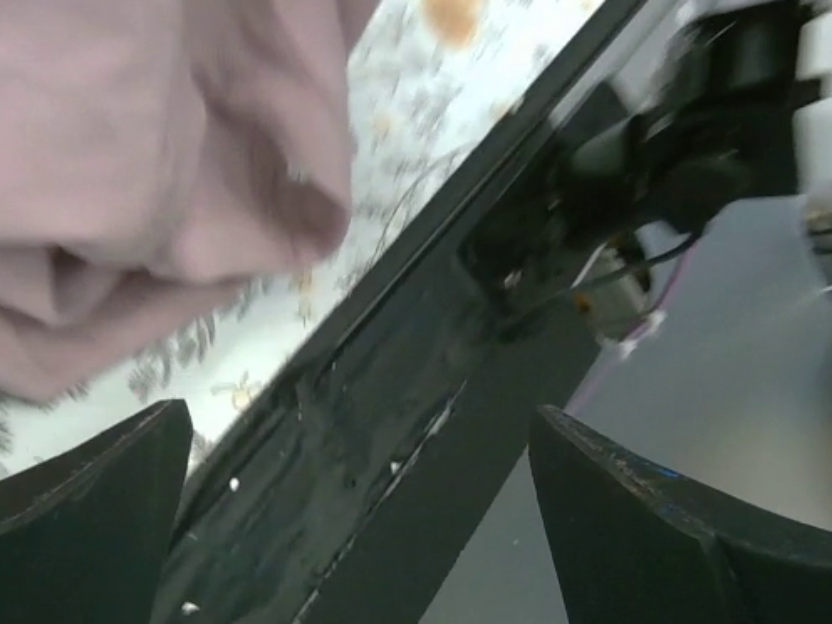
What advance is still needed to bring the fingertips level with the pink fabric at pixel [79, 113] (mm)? 61 mm
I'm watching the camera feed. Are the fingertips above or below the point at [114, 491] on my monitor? Above
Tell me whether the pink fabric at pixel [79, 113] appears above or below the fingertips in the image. Above
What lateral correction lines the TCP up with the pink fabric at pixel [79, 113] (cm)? Left 6.7 cm
